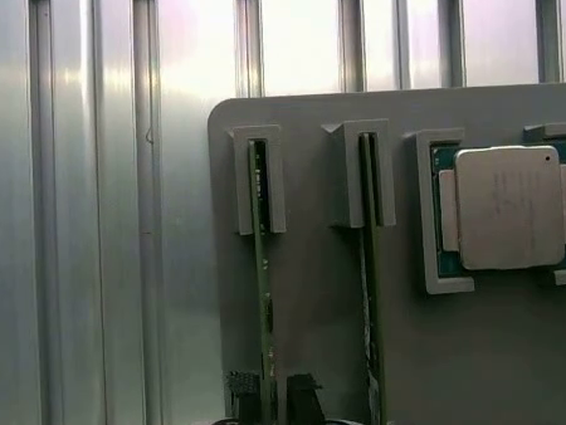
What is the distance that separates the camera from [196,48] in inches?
7.37

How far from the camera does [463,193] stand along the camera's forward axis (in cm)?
17.7

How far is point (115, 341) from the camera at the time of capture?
0.604 ft

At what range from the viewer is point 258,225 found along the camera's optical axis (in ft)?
0.527

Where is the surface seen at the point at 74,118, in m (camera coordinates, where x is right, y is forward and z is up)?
(-0.080, 0.183, 0.036)

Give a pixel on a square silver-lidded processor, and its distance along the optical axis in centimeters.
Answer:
(508,205), 17.8 centimeters

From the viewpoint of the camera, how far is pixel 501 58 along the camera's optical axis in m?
0.200

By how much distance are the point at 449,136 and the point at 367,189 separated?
41mm

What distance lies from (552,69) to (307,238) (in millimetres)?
123

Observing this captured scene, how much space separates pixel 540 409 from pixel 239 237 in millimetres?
133

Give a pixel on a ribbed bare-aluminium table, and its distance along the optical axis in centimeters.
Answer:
(0, 213), 17.9 centimeters

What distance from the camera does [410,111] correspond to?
0.622ft

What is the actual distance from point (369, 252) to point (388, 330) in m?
0.035

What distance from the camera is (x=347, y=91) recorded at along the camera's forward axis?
0.647 ft

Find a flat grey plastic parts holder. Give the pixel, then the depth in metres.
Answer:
(316,275), 0.184 metres

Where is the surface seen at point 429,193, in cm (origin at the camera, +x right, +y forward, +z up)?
(5.1, 17.8, 0.7)

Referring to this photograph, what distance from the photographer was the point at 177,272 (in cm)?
18.5
